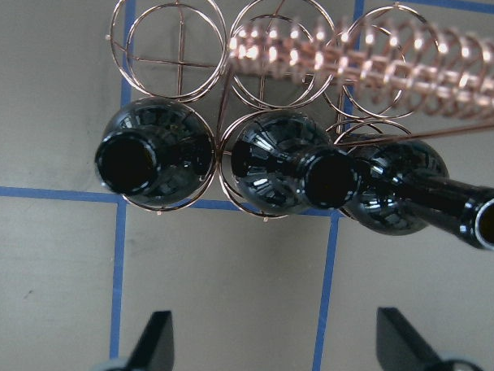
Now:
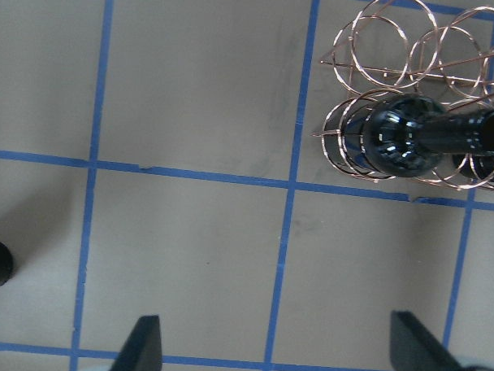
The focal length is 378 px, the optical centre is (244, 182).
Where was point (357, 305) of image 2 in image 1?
[210, 330]
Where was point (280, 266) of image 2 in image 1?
[116, 291]
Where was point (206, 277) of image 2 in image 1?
[31, 307]
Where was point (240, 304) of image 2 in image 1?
[73, 335]
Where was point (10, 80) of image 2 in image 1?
out of view
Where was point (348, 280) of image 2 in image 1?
[197, 303]
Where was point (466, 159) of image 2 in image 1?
hidden
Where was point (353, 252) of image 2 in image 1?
[201, 272]
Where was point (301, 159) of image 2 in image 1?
hidden
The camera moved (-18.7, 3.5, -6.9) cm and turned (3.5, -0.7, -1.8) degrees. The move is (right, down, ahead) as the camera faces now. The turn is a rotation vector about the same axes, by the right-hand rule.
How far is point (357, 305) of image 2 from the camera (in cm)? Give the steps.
Match in image 1: (210, 330)
Lens distortion: small
With the camera's turn undone = (210, 330) rotated by (-3.5, 0.7, 1.8) degrees = (209, 356)
Disparity in x = 209 - 357 = -148 px
Pixels from centre = 209 - 244 = -35 px
Depth = (focal length * move right - pixels from centre * move ahead) / disparity = (378 * (-18.7) - (-35) * (-6.9)) / (-148) = (-7068.6 - 241.5) / (-148) = -7310.1 / (-148) = 49.4 cm
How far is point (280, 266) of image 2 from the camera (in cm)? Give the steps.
Match in image 1: (116, 291)
Lens distortion: small
With the camera's turn undone = (116, 291) rotated by (-3.5, 0.7, 1.8) degrees = (115, 312)
Disparity in x = 115 - 280 = -165 px
Pixels from centre = 115 - 244 = -129 px
Depth = (focal length * move right - pixels from centre * move ahead) / disparity = (378 * (-18.7) - (-129) * (-6.9)) / (-165) = (-7068.6 - 890.1) / (-165) = -7958.7 / (-165) = 48.2 cm
